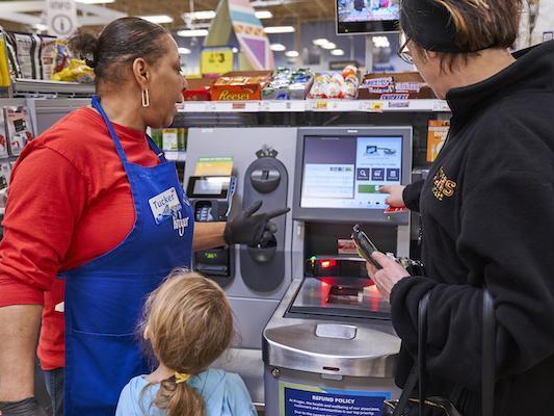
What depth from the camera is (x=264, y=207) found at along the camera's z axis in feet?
6.96

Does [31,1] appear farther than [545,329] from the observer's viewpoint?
Yes

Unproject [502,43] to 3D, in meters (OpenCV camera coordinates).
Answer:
(0.43, -0.31, 1.01)

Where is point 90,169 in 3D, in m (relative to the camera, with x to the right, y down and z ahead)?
(-0.47, -0.10, 1.36)

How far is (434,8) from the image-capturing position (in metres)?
1.01

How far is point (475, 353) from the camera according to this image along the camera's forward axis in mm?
958

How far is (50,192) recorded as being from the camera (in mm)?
1269

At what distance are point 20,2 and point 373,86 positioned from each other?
1268 cm

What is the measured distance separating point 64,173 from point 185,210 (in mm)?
408

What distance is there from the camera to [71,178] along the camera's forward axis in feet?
4.29

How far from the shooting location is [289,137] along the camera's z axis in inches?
85.8

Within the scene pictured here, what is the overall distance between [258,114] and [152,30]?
1332 mm

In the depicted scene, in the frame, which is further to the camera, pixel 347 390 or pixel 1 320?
pixel 347 390

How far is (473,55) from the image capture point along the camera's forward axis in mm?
1030

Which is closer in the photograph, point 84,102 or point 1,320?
point 1,320

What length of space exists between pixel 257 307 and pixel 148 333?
838 mm

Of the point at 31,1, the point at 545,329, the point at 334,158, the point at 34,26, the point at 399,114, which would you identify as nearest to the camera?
the point at 545,329

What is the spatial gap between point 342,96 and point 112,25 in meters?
1.10

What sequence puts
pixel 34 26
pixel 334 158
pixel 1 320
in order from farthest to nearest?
pixel 34 26
pixel 334 158
pixel 1 320

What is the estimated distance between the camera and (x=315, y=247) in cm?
217

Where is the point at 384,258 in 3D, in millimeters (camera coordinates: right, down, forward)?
(249, 117, 1250)

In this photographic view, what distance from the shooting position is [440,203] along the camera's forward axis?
41.5 inches

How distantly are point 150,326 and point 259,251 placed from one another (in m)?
0.81
